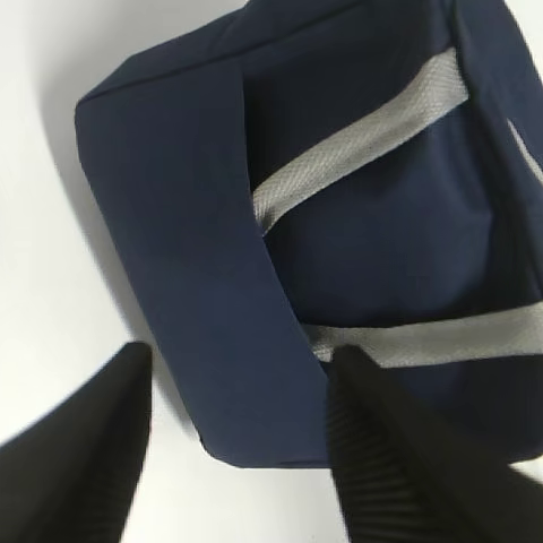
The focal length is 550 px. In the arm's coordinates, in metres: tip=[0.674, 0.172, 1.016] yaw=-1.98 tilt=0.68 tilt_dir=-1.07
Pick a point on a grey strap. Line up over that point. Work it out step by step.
Grey strap: at (523, 330)
Going straight down, the gripper lands at: (50, 357)
Offset right in the image ≈ 0.108 m
Offset up in the image ≈ 0.016 m
Image right, in the arm's axes = (cos(yaw), sin(yaw)) = (cos(-1.98), sin(-1.98)) = (-0.398, -0.917)
Image up, in the arm's axes = (-sin(yaw), cos(yaw)) = (0.917, -0.398)
Move = offset right × image right + offset up × image up = 0.108 × (-0.398, -0.917) + 0.016 × (0.917, -0.398) = (-0.028, -0.105) m
New position = tip + move = (0.674, 0.172) + (-0.028, -0.105) = (0.646, 0.067) m
Length of the move = √((-0.028)² + (-0.105)²) = 0.109 m
Lined up before moving (within 0.02 m)? 0.109 ≥ 0.02, so no
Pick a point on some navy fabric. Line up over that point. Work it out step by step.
Navy fabric: at (442, 231)
Going straight down, the gripper lands at: (50, 357)
Offset right in the image ≈ 0.085 m
Offset up in the image ≈ 0.049 m
Image right, in the arm's axes = (cos(yaw), sin(yaw)) = (cos(-1.98), sin(-1.98)) = (-0.398, -0.917)
Image up, in the arm's axes = (-sin(yaw), cos(yaw)) = (0.917, -0.398)
Move = offset right × image right + offset up × image up = 0.085 × (-0.398, -0.917) + 0.049 × (0.917, -0.398) = (0.011, -0.097) m
New position = tip + move = (0.674, 0.172) + (0.011, -0.097) = (0.685, 0.075) m
Length of the move = √(0.011² + (-0.097)²) = 0.098 m
Lined up before moving (within 0.02 m)? 0.098 ≥ 0.02, so no
